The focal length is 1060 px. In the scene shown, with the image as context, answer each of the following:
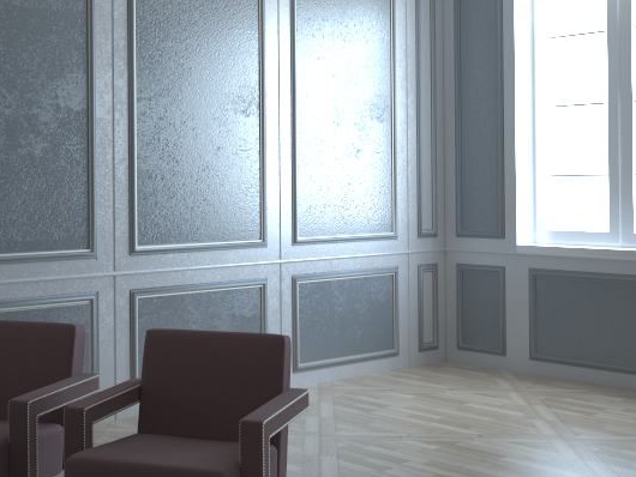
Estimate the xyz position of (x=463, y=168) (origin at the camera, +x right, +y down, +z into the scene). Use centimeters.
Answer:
(85, -41, 632)

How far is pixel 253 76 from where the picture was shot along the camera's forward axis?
17.5 ft

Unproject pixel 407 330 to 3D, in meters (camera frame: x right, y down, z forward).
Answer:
(0.51, 0.52, 6.23)

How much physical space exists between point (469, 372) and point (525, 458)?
1.86 meters

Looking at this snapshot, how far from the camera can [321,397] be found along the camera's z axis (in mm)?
5365

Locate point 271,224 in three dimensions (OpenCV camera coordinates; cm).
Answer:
(-24, -7, 545)

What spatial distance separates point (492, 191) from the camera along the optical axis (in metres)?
6.18

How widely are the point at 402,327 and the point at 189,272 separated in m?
1.60

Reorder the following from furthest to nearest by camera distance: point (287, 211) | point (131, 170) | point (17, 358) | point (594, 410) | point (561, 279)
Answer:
1. point (561, 279)
2. point (287, 211)
3. point (594, 410)
4. point (131, 170)
5. point (17, 358)

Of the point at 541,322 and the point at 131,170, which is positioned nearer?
the point at 131,170

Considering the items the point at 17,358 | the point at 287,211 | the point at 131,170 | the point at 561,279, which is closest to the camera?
the point at 17,358

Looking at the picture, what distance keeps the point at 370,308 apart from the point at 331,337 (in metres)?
0.33

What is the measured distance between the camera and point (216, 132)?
517 cm

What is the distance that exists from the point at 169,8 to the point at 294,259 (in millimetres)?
1465

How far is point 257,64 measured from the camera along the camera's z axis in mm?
5341

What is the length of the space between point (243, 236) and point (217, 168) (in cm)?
38

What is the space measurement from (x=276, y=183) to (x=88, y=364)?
1400mm

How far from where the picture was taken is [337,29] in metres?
5.74

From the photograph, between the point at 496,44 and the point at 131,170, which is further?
the point at 496,44

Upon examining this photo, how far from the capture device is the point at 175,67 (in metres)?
4.97

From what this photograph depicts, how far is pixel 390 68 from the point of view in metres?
6.06

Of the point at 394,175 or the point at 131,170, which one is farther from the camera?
the point at 394,175

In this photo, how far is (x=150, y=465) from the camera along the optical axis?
270 cm
